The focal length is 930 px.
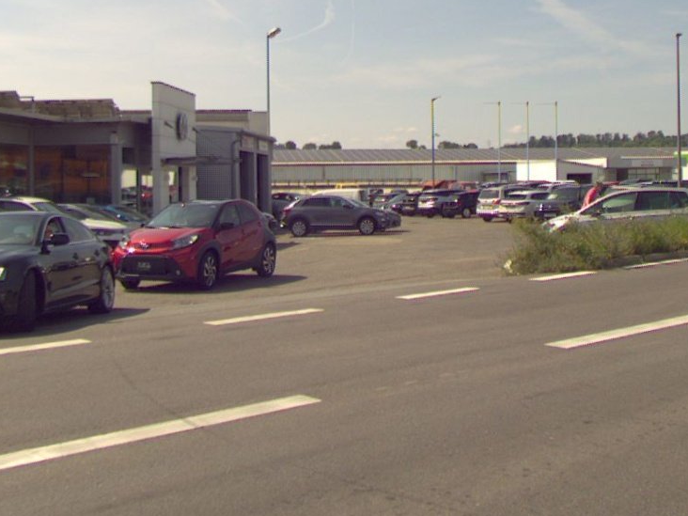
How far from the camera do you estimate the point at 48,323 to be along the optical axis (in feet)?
35.7

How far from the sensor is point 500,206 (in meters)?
44.5

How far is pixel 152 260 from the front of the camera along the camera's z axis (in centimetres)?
1567

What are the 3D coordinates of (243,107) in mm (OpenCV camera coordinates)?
(-7603, -10929, 69427)

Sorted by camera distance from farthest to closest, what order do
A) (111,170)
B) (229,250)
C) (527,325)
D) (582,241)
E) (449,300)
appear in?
(111,170)
(229,250)
(582,241)
(449,300)
(527,325)

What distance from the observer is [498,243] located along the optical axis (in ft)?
89.9

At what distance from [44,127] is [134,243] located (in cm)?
1331

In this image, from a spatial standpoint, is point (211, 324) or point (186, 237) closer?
point (211, 324)

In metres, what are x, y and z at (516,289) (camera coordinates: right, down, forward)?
(2.29, 0.37, 12.66)

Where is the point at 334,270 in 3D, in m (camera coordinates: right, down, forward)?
(-0.21, 0.22, 19.15)

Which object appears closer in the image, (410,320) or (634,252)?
(410,320)

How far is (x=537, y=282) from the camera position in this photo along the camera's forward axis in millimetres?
13302

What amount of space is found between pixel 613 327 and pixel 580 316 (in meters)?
0.66

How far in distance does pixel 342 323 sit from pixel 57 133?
20081 millimetres

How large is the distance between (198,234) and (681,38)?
32143mm

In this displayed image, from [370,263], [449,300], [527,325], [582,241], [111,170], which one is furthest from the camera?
[111,170]

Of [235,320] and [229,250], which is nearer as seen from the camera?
[235,320]

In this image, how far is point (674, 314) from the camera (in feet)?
34.1

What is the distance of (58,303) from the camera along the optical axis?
1116 centimetres

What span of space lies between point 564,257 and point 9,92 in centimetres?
1767

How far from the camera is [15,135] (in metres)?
26.5

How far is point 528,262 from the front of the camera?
15741 millimetres

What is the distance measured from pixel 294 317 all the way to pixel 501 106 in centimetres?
6338
